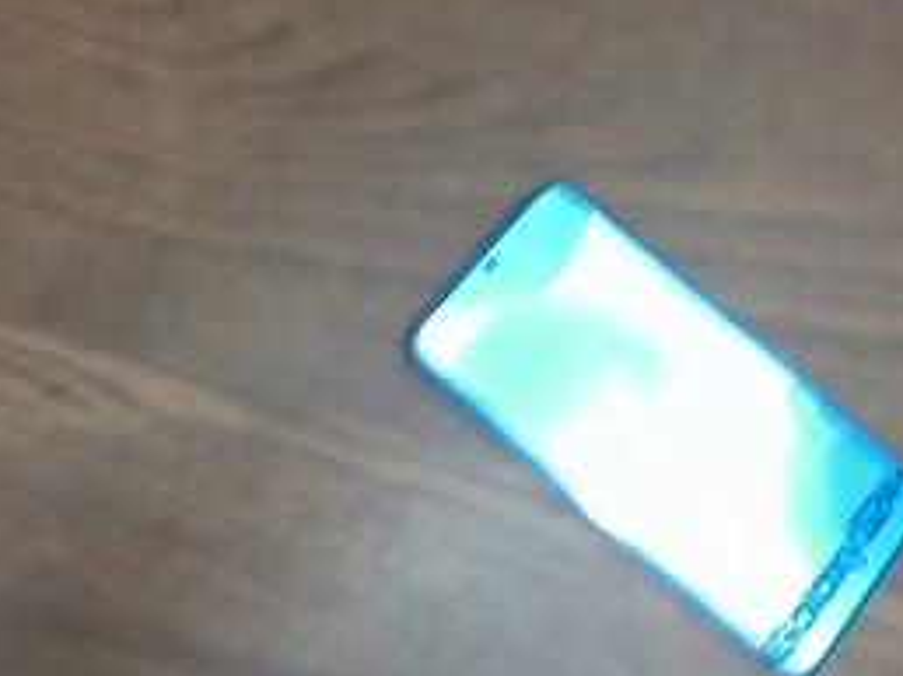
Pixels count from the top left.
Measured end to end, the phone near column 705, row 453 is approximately 15.8 centimeters.
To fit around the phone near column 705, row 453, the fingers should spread 7.8 centimeters.
